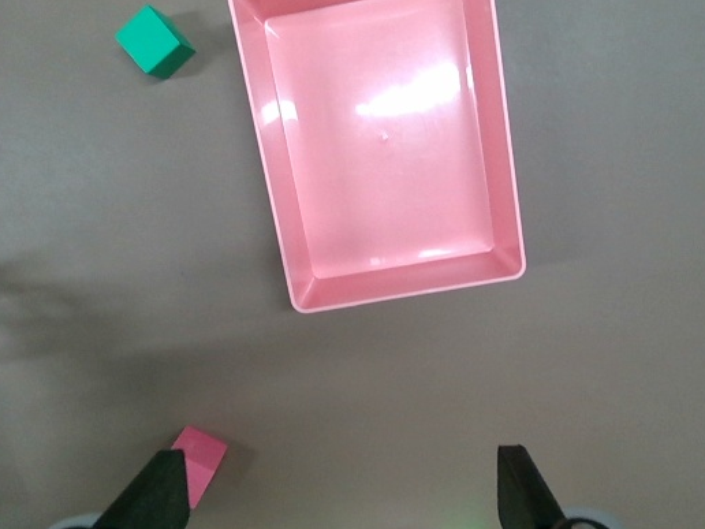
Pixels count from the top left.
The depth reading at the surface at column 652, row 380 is 65 centimetres.
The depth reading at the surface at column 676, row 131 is 58 centimetres.
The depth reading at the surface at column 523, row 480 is 12 centimetres.
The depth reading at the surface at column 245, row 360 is 67 centimetres.
